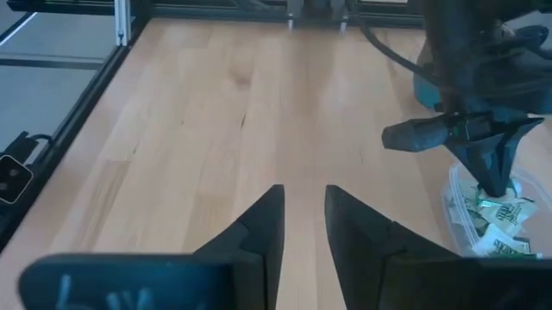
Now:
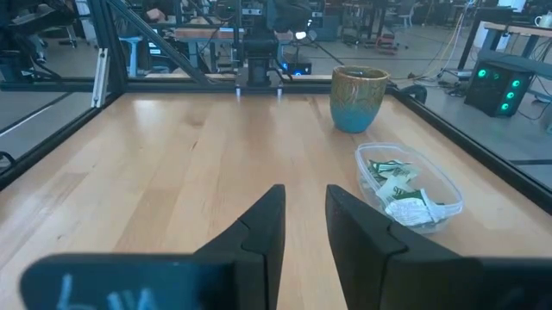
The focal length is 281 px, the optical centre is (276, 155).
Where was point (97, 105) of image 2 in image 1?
[123, 42]
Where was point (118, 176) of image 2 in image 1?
[163, 169]
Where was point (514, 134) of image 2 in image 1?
out of view
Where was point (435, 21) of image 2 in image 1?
out of view
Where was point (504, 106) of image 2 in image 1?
out of view
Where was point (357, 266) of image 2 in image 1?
on the gripper
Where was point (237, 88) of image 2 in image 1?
[290, 19]
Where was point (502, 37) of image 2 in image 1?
out of view
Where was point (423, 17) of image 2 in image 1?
out of view
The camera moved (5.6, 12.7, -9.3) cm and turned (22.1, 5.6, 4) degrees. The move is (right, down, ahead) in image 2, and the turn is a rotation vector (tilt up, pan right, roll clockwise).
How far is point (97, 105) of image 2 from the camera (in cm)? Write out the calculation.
Match in image 1: (123, 42)
Lens distortion: small
Without the rotation = (123, 42) rotated by (-22.1, -5.6, -4) degrees = (94, 164)
Disparity in y = 164 - 105 = 59 px
Pixels from centre = 164 - 155 = 9 px
Depth = (focal length * move down - pixels from centre * move ahead) / disparity = (281 * 12.7 - 9 * (-9.3)) / 59 = (3568.7 - (-83.7)) / 59 = 3652.4 / 59 = 61.9 cm
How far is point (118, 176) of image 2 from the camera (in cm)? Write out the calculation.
Match in image 1: (163, 169)
Lens distortion: small
Without the rotation = (163, 169) rotated by (-22.1, -5.6, -4) degrees = (120, 300)
Disparity in y = 300 - 176 = 124 px
Pixels from centre = 300 - 155 = 145 px
Depth = (focal length * move down - pixels from centre * move ahead) / disparity = (281 * 12.7 - 145 * (-9.3)) / 124 = (3568.7 - (-1348.5)) / 124 = 4917.2 / 124 = 39.7 cm
